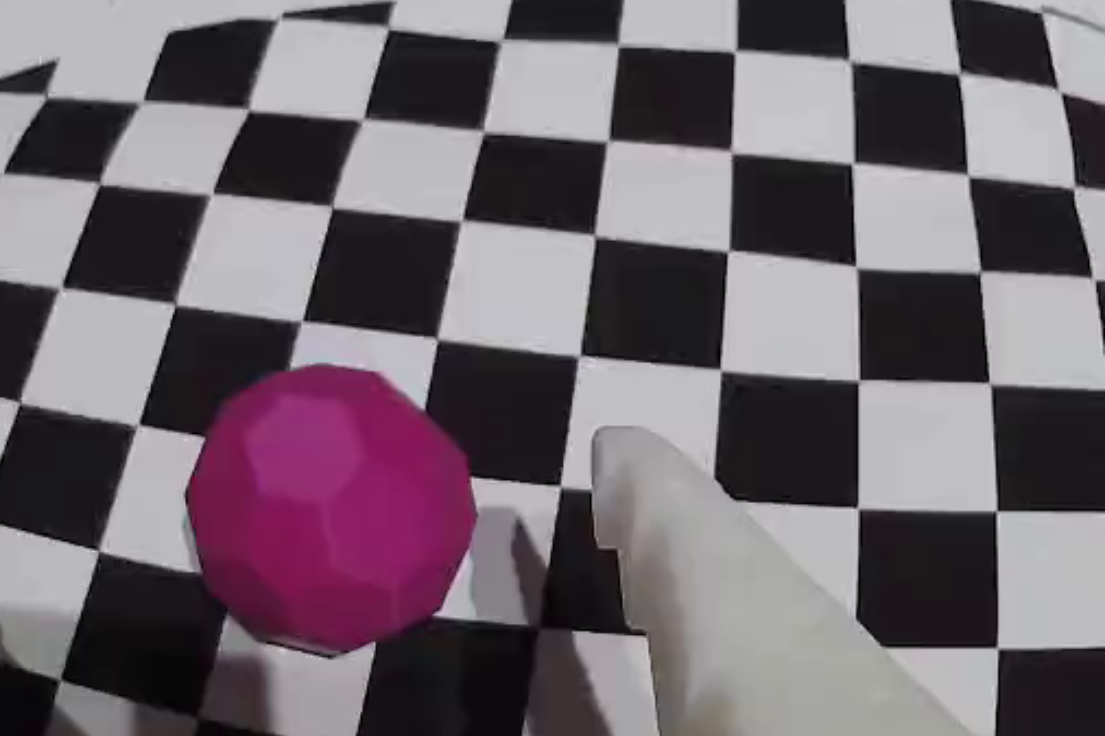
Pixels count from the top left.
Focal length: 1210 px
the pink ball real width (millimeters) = 32
